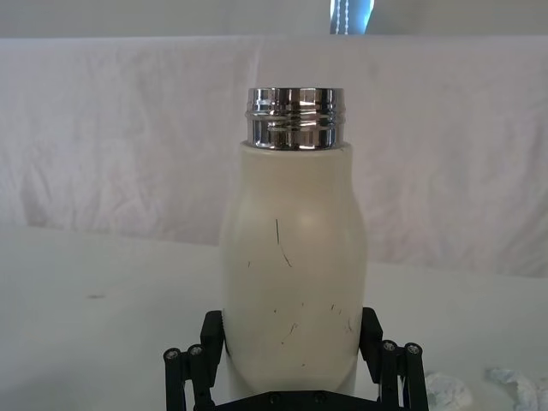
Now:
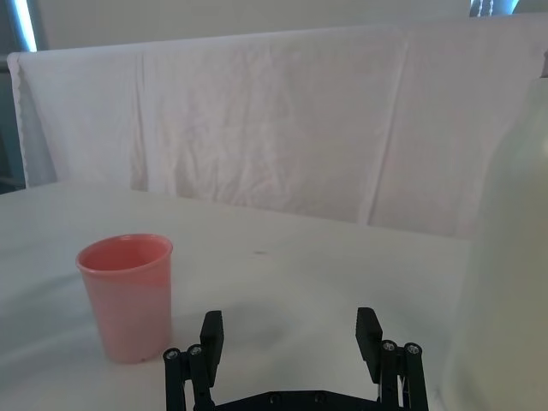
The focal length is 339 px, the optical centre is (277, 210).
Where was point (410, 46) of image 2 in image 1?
[263, 61]
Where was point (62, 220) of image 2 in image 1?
out of view
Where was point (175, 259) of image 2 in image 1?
out of view
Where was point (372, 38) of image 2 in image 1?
[224, 51]
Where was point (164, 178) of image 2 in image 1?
[9, 202]
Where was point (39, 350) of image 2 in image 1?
out of view
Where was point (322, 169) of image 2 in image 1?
[187, 188]
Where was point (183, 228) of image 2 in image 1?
[8, 269]
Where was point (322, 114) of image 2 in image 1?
[181, 129]
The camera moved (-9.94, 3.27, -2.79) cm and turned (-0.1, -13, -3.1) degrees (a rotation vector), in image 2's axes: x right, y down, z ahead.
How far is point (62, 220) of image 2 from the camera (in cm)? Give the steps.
In image 1: out of view, so can't triangulate
Estimated depth ≈ 57.2 cm
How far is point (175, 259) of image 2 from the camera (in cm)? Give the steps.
In image 1: out of view, so can't triangulate
Estimated depth ≈ 42.8 cm
